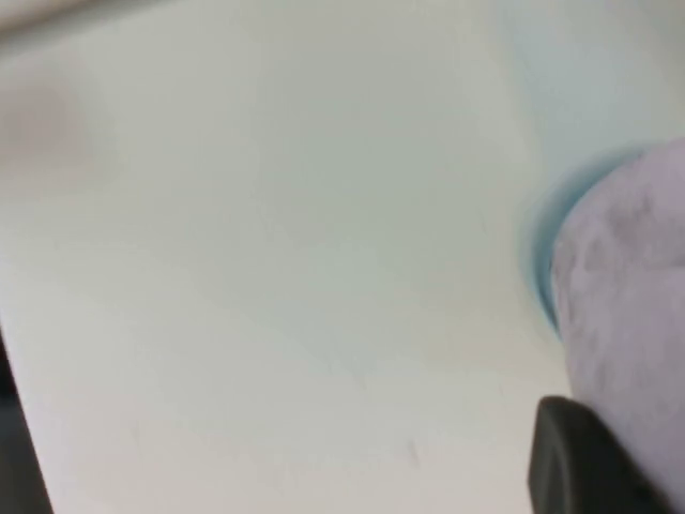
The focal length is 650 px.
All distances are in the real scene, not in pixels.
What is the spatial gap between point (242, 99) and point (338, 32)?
0.316 ft

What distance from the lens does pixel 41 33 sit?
1.781 ft

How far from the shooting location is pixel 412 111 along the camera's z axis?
485 millimetres

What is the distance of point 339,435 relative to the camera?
39.7 centimetres

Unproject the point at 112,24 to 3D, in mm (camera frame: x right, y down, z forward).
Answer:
(-188, -204, 541)

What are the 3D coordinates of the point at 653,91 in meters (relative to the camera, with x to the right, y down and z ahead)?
(0.229, -0.131, 0.479)

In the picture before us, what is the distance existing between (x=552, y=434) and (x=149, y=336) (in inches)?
14.29

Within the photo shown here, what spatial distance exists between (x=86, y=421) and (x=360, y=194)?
234mm

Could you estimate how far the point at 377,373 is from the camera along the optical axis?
40.9 cm

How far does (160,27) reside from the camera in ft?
1.760

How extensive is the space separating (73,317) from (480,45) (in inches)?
14.17

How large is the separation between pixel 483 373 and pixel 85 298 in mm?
268

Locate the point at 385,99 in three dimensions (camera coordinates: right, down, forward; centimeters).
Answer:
(3.4, -13.0, 49.2)

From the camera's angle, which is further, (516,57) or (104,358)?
(516,57)

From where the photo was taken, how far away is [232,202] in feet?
1.521

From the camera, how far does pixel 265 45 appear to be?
52.1 cm

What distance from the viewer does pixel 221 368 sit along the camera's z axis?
41.8 centimetres

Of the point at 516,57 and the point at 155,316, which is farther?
the point at 516,57

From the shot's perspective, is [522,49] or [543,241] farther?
[522,49]

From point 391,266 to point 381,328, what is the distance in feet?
0.145

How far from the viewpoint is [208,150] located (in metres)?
0.483
